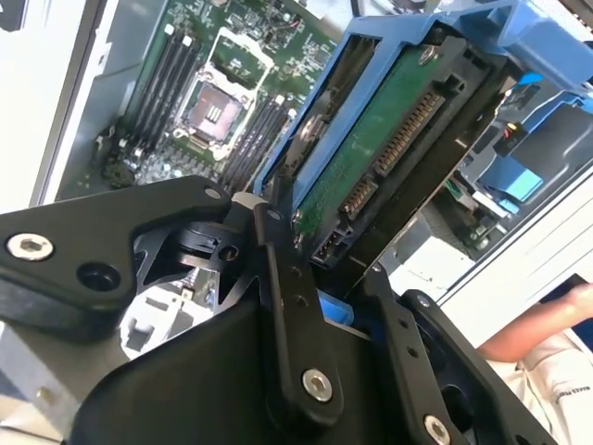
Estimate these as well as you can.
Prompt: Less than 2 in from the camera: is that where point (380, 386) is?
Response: No

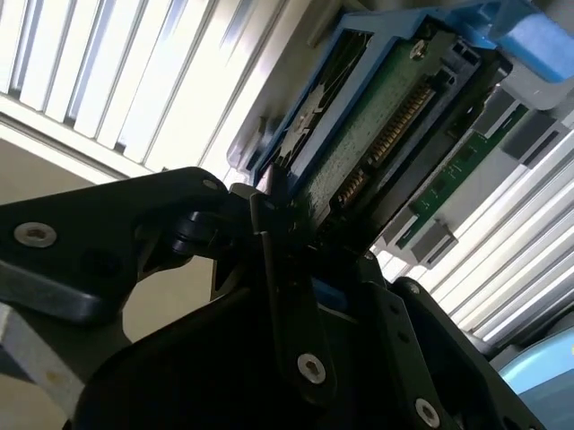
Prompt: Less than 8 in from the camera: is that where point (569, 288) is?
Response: No

